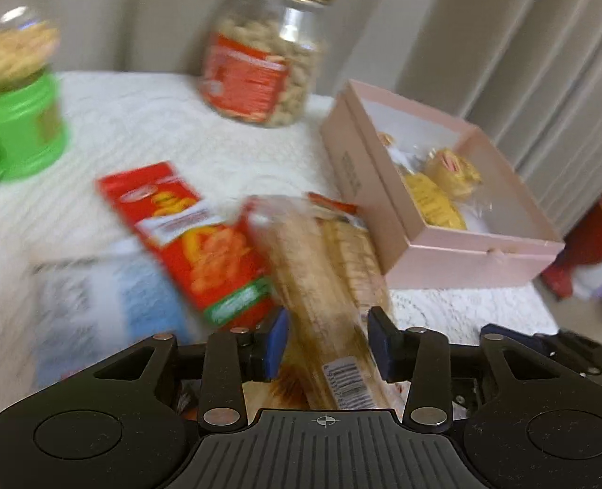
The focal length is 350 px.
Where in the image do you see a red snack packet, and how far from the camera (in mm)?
(192, 239), 198 mm

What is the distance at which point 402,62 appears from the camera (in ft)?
1.423

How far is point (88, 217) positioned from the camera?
0.199 meters

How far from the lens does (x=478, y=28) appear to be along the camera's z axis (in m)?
0.358

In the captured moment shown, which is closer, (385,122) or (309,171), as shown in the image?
(309,171)

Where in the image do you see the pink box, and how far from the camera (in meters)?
(422, 244), 0.216 meters

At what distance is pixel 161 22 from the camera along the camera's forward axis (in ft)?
0.977

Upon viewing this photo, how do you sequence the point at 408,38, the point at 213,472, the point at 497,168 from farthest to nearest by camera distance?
the point at 408,38, the point at 497,168, the point at 213,472

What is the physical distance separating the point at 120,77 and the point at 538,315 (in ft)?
1.647

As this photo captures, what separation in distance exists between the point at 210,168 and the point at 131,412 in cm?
22.9

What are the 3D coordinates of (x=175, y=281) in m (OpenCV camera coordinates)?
(-0.068, 0.020, 0.180)

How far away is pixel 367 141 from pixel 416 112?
12.7cm

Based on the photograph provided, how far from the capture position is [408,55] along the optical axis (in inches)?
16.77

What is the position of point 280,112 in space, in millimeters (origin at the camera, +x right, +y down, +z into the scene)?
(-21, -128, 325)

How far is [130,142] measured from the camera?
0.832ft

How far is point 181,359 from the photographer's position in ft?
0.295

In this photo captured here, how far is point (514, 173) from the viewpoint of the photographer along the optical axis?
334 mm

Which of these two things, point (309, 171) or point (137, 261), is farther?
point (309, 171)

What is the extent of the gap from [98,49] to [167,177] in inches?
9.05

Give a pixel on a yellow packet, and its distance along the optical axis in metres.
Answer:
[434, 202], 0.303 metres

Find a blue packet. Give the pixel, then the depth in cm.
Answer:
[136,295], 16.8 cm
